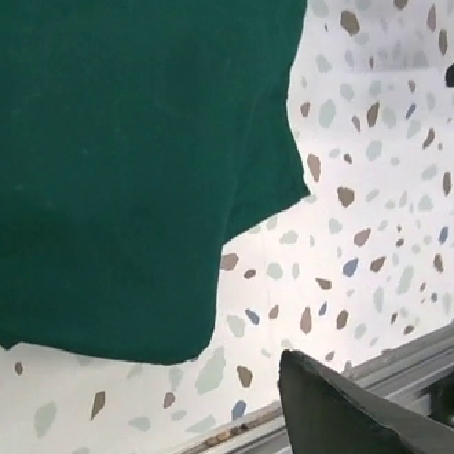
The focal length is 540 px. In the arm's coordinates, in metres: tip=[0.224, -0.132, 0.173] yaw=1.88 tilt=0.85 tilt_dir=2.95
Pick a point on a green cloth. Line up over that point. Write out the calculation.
Green cloth: pixel (40, 130)
Spot straight below the gripper: (13, 296)
Offset right in the image ≈ 0.013 m
Offset up in the image ≈ 0.076 m
Image right, in the arm's axes = (cos(yaw), sin(yaw)) = (cos(1.88), sin(1.88)) = (-0.304, 0.953)
Image up, in the arm's axes = (-sin(yaw), cos(yaw)) = (-0.953, -0.304)
Move = offset right × image right + offset up × image up = 0.013 × (-0.304, 0.953) + 0.076 × (-0.953, -0.304) = (-0.076, -0.011) m
New position = tip + move = (0.224, -0.132) + (-0.076, -0.011) = (0.148, -0.143) m
Length of the move = √((-0.076)² + (-0.011)²) = 0.077 m
Lined up to begin with (within 0.02 m)? 0.077 ≥ 0.02, so no
